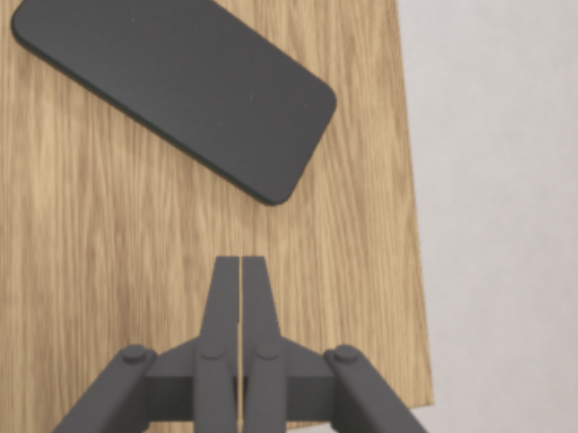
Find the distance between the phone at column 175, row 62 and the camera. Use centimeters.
Maybe 25.6 centimeters.
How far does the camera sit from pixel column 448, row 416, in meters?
Estimated at 1.152 meters.
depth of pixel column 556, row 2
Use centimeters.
Estimated at 138.9 centimeters.
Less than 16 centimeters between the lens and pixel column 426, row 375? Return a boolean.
False
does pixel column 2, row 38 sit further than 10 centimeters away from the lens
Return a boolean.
True
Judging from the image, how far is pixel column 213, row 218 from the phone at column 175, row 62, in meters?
The distance is about 0.073 meters.
